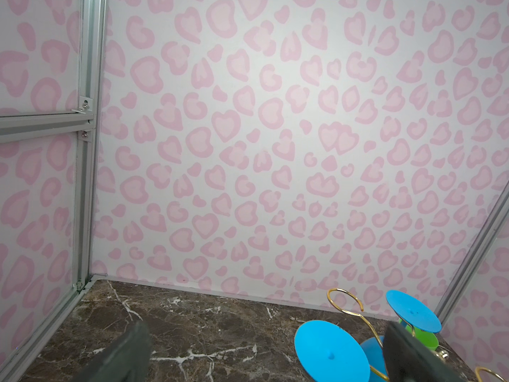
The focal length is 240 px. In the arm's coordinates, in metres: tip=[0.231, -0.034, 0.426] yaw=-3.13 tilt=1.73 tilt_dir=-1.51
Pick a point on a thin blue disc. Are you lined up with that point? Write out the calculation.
Thin blue disc: pixel (331, 355)
Spot straight below the gripper: below the picture
Offset right in the picture: about 0.106 m
Offset up in the picture: about 0.116 m
Picture right, in the arm's axes = (cos(yaw), sin(yaw)) = (cos(-3.13), sin(-3.13)) = (-1.000, -0.012)
Picture up, in the arm's axes = (-sin(yaw), cos(yaw)) = (0.012, -1.000)
Move = offset right * picture right + offset up * picture up = 0.106 * (-1.000, -0.012) + 0.116 * (0.012, -1.000) = (-0.105, -0.117) m
New position = tip + move = (0.231, -0.034) + (-0.105, -0.117) = (0.126, -0.151) m
Distance to move = sqrt((-0.105)^2 + (-0.117)^2) = 0.157 m
Lined up (within 0.02 m)? 0.157 >= 0.02, so no
